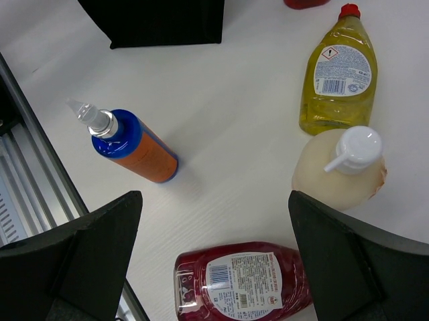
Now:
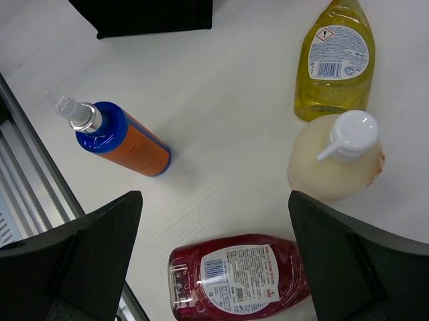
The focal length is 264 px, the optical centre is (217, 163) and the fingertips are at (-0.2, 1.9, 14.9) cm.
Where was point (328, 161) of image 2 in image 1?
[334, 173]
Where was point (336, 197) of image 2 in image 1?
[340, 207]
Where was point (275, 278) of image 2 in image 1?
[279, 285]
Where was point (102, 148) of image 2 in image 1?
[116, 154]
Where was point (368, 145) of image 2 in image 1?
[372, 159]
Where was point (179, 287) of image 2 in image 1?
[184, 291]
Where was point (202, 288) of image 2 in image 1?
[207, 293]
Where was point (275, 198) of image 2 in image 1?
[279, 207]
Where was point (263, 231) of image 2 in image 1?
[267, 239]
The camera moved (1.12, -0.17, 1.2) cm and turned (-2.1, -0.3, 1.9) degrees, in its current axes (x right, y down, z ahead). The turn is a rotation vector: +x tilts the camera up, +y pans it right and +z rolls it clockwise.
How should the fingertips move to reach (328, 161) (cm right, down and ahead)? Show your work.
Match in image 1: (334, 173)
Lens distortion: small
Corrected for the turn = (334, 173) rotated by (2.1, 0.3, -1.9) degrees = (336, 159)
Parallax in x = 336 − 328 = 8 px, too small to triangulate
Estimated depth ≈ 21.7 cm
Right of the camera = (x − centre x) × depth / focal length = (328 − 217) × 21.7 / 264 = 9.1 cm
Down from the camera = (y − centre y) × depth / focal length = (161 − 163) × 21.7 / 264 = -0.2 cm
Offset = (right, down, depth) − fingertips = (9.1, -0.2, 21.7) − (-0.2, 1.9, 14.9) = (9.3, -2.1, 6.8) cm
Between the fingers? no
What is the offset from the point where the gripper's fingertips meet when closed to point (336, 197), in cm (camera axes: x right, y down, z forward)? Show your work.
Match in image 1: (340, 207)
Lens distortion: small
Corrected for the turn = (340, 207) rotated by (2.1, 0.3, -1.9) degrees = (342, 193)
Parallax in x = 342 − 336 = 6 px, too small to triangulate
Estimated depth ≈ 23.6 cm
Right of the camera = (x − centre x) × depth / focal length = (336 − 217) × 23.6 / 264 = 10.6 cm
Down from the camera = (y − centre y) × depth / focal length = (197 − 163) × 23.6 / 264 = 3.0 cm
Offset = (right, down, depth) − fingertips = (10.6, 3.0, 23.6) − (-0.2, 1.9, 14.9) = (10.8, 1.1, 8.7) cm
Between the fingers? no
